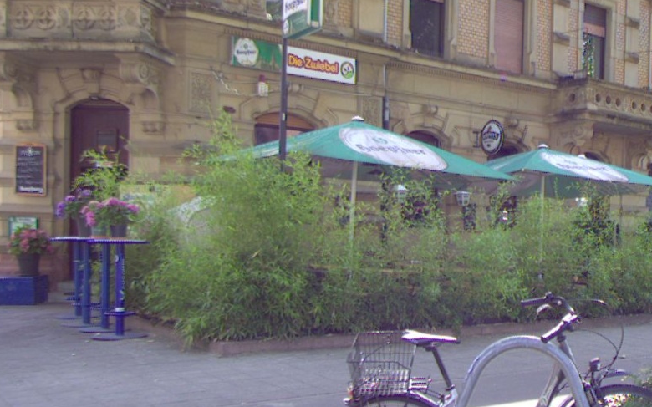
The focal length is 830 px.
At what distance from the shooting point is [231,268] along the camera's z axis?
32.5 feet

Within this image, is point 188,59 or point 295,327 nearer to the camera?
point 295,327

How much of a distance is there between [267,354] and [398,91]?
31.8ft

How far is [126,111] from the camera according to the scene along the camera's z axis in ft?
52.4

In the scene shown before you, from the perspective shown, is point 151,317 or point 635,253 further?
point 635,253

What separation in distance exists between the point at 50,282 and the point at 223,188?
6.72m

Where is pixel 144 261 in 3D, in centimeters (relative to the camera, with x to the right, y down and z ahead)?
(-239, 77, 1179)

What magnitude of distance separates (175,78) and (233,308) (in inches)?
271

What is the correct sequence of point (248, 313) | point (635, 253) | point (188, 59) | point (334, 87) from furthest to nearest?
point (334, 87) > point (188, 59) > point (635, 253) > point (248, 313)

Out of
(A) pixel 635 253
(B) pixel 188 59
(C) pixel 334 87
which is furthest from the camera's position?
(C) pixel 334 87

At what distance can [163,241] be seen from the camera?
11663 millimetres

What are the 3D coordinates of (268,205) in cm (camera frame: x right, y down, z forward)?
(-64, 2, 1009)

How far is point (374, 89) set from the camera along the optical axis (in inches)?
686

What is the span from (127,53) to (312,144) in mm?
4362

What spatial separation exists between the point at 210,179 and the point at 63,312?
5.10 metres

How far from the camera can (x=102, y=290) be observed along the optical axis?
1168 centimetres

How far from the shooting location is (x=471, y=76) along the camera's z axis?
18939mm

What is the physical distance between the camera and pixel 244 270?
9.76m

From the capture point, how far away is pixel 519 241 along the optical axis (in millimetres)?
11582

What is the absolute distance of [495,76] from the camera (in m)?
19.2

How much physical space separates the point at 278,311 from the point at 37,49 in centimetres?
741

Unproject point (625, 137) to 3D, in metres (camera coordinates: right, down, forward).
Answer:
(8.12, -1.75, 21.67)
